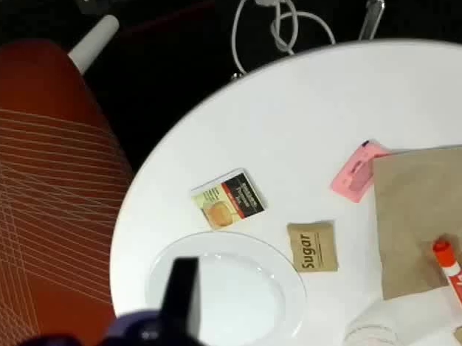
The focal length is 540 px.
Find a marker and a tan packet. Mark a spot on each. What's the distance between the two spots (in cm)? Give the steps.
Marker: at (443, 250), depth ≈ 55.2 cm
Tan packet: at (312, 235), depth ≈ 57.4 cm
Offset across the image ≈ 13.1 cm
Depth offset = 57.4 - 55.2 = 2.2 cm
Total distance = √(offset across the image² + depth offset²) = √(13.1² + 2.2²) = 13.3 cm
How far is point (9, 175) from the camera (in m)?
0.87
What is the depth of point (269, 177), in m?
0.55
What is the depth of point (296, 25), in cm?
124.8
